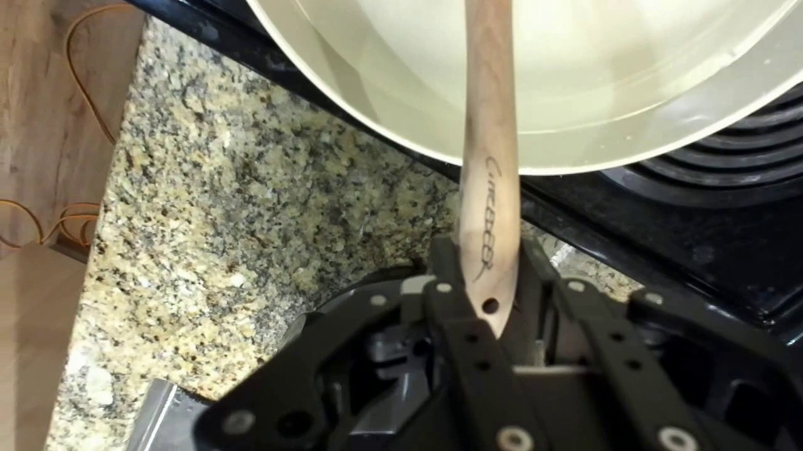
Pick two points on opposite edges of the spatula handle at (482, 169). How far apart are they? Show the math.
Actual span ≈ 2.0 cm
Opposite edges: (462, 169), (518, 169)
Apparent span = 518 - 462 = 56 px
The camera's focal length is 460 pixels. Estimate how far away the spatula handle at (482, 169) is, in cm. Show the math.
Distance from the camera = focal length · actual span / apparent span = 460 · 2.0 / 56 = 16.4 cm
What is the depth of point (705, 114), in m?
0.212
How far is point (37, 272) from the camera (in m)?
1.354
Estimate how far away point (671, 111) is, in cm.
22.4
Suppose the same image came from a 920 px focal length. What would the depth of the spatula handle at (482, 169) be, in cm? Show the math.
Distance from the camera = focal length · actual span / apparent span = 920 · 2.0 / 56 = 32.9 cm
